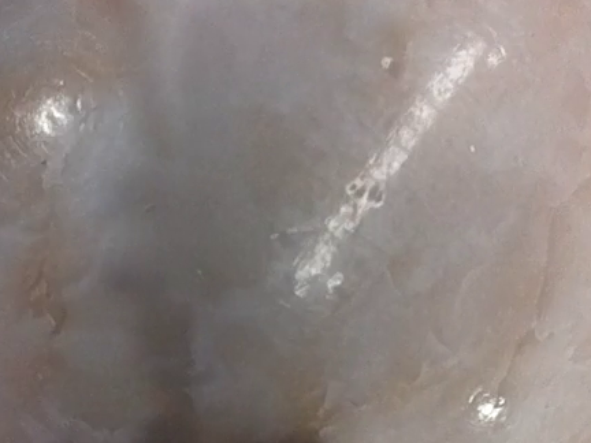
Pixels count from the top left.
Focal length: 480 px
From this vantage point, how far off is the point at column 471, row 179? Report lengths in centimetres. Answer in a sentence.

Relative to the camera, the point at column 471, row 179 sits at a depth of 9 centimetres.

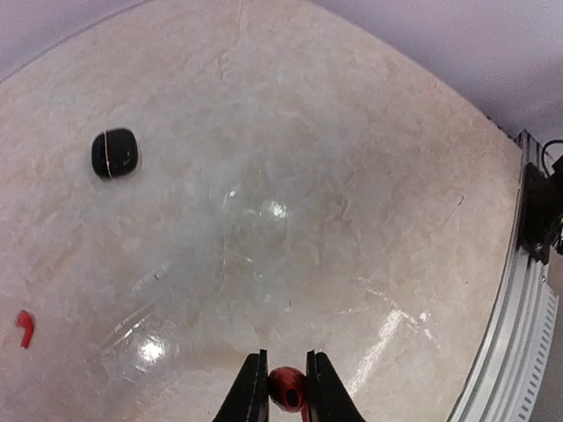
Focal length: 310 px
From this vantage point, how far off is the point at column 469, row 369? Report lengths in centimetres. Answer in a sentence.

Relative to the camera, the point at column 469, row 369 sits at a depth of 25 centimetres.

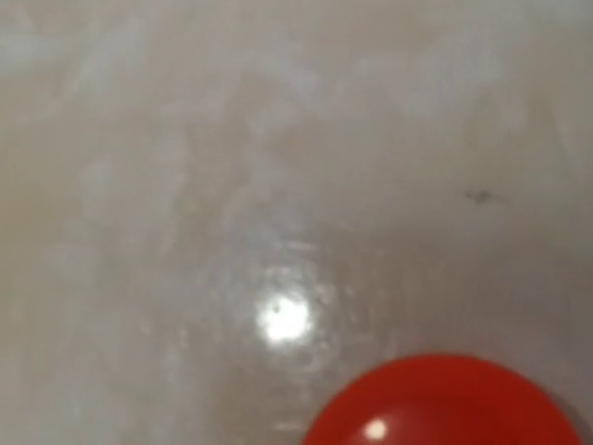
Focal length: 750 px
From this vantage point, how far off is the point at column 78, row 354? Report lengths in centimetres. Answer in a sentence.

Relative to the camera, the point at column 78, row 354 sits at a depth of 15 centimetres.

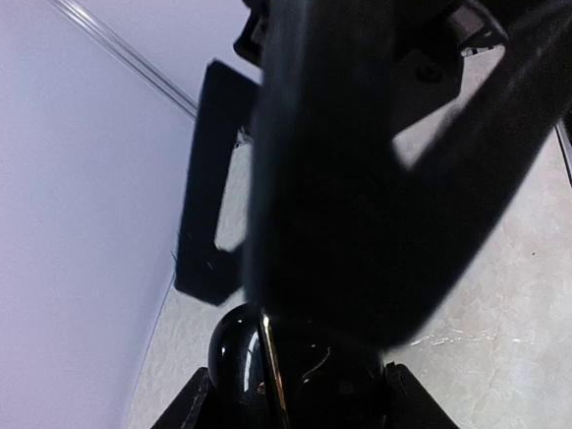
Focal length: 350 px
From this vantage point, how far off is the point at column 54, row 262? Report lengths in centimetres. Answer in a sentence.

Relative to the camera, the point at column 54, row 262 sits at a depth of 56 centimetres.

